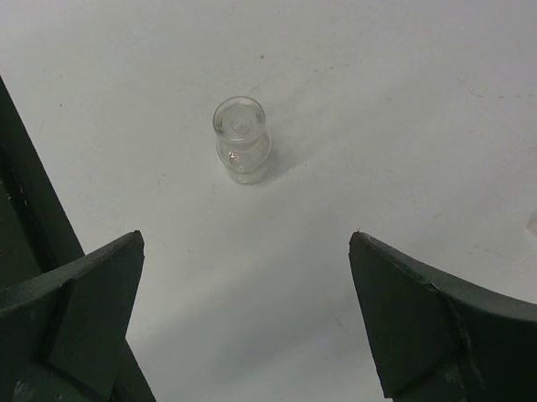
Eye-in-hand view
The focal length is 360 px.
- Follow the gripper's pointing line: does it get within 3.4 cm of the vial @ [242, 142]?
- nope
- Project the fingertip-to-vial @ [242, 142] vector onto the approach axis: how long is it?
- 11.3 cm
